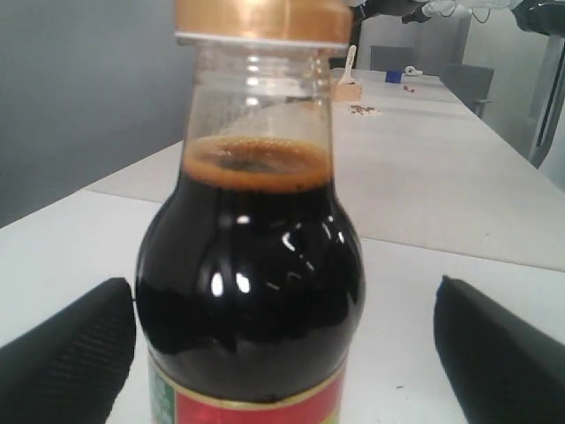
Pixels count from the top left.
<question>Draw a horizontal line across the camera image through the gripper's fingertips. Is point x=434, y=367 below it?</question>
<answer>Yes.</answer>
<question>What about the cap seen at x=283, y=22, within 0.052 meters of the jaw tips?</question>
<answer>No</answer>
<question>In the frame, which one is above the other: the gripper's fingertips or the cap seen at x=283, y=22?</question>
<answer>In the frame, the cap seen at x=283, y=22 is above the gripper's fingertips.</answer>
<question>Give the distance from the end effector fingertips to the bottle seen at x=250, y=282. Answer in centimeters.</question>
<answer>It's 2.3 centimeters.</answer>
